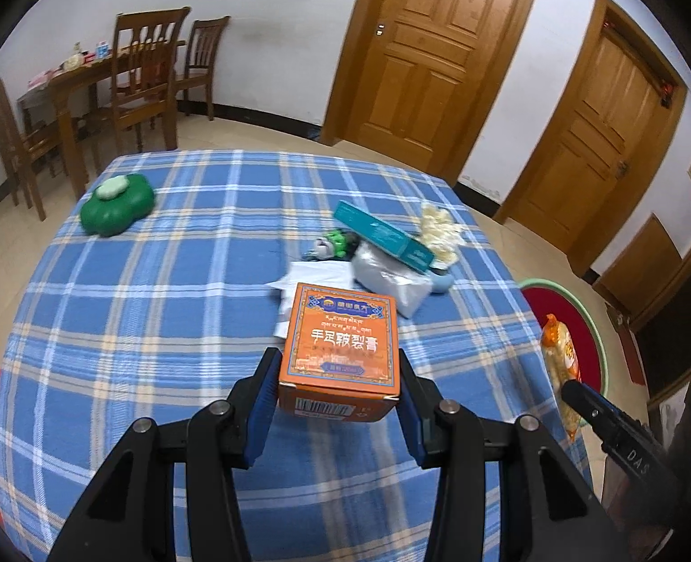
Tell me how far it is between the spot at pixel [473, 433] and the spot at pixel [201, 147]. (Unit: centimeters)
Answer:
194.1
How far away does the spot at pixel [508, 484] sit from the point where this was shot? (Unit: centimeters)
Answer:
5.0
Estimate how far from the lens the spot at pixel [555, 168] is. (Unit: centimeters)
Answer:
144.3
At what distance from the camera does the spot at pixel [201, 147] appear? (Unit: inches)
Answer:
57.8
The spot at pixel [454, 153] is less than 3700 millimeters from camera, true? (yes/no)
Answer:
Yes.
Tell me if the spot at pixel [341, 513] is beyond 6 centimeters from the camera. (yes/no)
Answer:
Yes.
